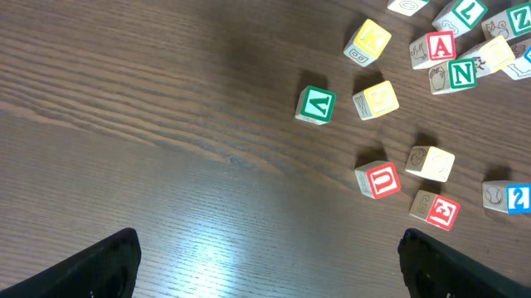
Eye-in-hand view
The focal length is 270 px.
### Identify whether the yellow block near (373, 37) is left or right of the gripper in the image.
Right.

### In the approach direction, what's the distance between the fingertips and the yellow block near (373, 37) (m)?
0.218 meters.

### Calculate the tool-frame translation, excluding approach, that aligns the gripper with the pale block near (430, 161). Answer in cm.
16.7 centimeters to the right, then 5.9 centimeters down.

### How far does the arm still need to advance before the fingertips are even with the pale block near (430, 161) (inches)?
6.7 inches.

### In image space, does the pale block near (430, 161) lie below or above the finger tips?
Above.

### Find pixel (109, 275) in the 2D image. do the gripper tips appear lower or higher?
Higher.

